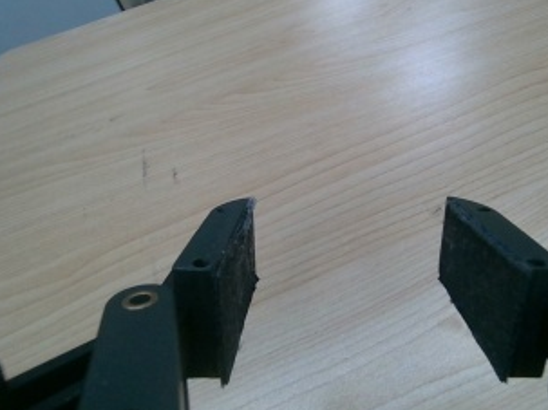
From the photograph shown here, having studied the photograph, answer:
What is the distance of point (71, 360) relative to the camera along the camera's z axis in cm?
6.8

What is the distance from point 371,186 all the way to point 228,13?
27.7 centimetres

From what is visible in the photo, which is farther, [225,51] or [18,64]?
[18,64]

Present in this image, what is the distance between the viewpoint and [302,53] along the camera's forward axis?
13.11 inches

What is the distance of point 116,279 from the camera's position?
0.233 m

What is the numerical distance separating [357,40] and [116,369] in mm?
328

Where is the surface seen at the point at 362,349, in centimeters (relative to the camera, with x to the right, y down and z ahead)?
(4.0, 6.6, 17.5)

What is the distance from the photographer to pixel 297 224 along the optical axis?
22.6 centimetres

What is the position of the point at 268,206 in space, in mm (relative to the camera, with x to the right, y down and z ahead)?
(-3, 1, 239)

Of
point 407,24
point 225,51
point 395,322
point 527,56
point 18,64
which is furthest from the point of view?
point 18,64

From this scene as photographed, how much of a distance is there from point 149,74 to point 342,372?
309 millimetres

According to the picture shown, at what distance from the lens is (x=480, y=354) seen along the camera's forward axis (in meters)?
0.161

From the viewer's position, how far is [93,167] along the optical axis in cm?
30.3

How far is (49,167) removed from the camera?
315 millimetres

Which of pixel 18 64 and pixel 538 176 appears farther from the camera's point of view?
pixel 18 64

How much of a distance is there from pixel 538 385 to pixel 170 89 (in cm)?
32.5

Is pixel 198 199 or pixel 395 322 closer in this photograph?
pixel 395 322

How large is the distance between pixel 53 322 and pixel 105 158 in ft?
0.418

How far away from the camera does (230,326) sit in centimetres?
8.5

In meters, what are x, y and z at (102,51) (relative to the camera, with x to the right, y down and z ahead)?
(-0.175, -0.157, 0.417)

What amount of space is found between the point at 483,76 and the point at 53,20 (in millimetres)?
1331

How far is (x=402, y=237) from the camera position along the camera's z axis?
205mm

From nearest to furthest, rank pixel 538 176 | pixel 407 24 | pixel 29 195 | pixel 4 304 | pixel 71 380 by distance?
pixel 71 380 < pixel 538 176 < pixel 4 304 < pixel 29 195 < pixel 407 24
